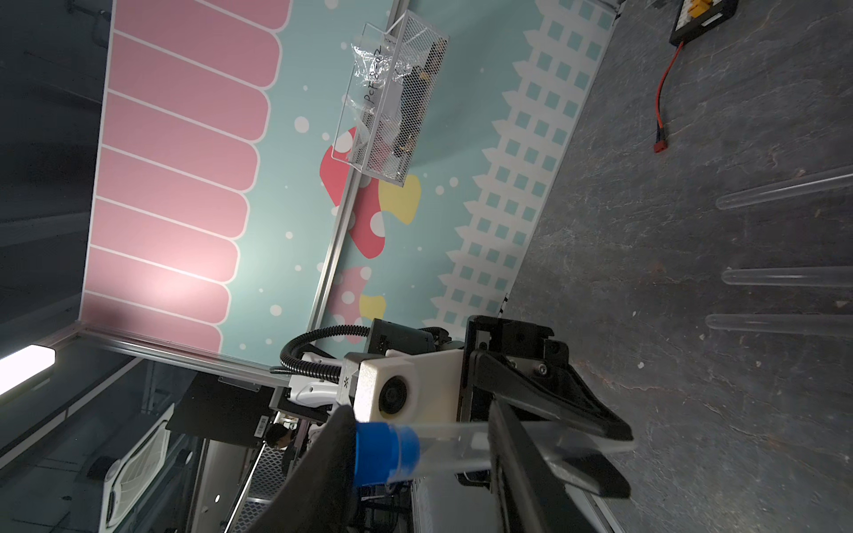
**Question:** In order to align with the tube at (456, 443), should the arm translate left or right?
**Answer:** right

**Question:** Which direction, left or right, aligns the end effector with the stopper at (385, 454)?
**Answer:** left

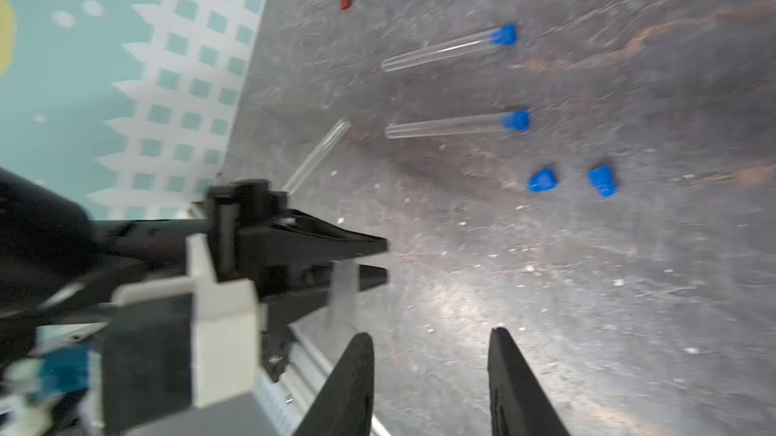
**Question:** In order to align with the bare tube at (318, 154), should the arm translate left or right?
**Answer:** left

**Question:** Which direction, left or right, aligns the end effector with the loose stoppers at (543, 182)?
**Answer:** right

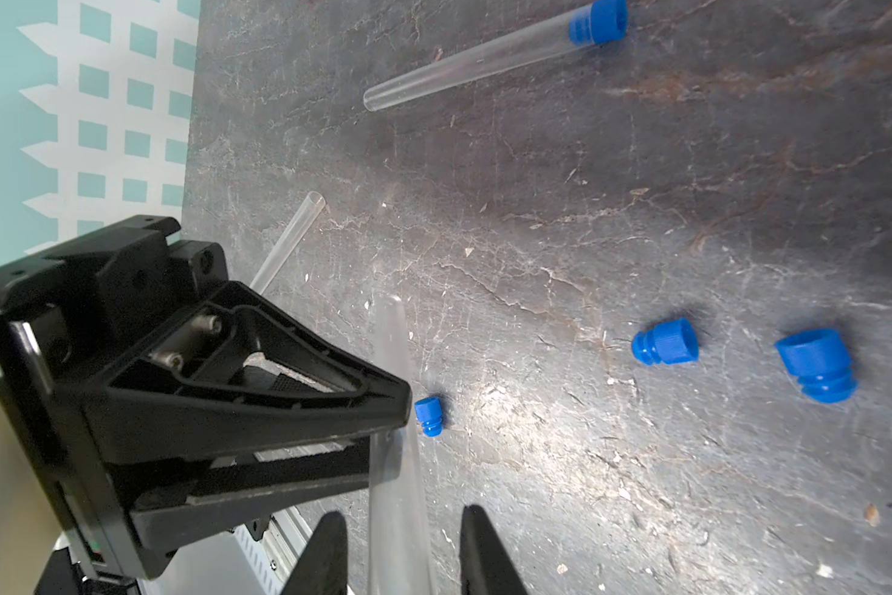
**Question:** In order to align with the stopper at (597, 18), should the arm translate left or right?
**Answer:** right

